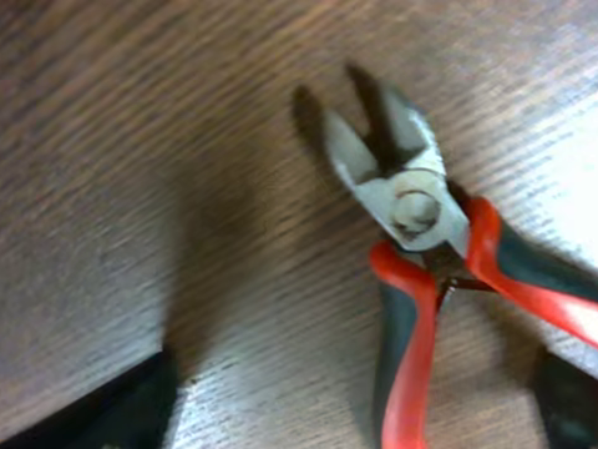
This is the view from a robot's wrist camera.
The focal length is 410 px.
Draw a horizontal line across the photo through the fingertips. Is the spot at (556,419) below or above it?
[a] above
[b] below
b
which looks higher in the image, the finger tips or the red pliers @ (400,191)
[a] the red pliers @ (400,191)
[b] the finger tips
a
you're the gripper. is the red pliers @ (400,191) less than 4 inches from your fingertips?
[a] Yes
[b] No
a
